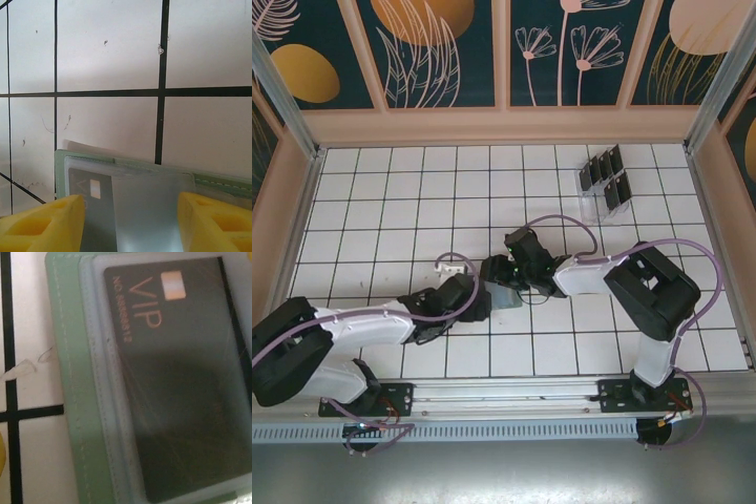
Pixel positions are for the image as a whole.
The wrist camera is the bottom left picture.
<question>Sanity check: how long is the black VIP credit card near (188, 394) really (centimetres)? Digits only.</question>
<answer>8.6</answer>
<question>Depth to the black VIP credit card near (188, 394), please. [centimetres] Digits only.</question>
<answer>10.7</answer>
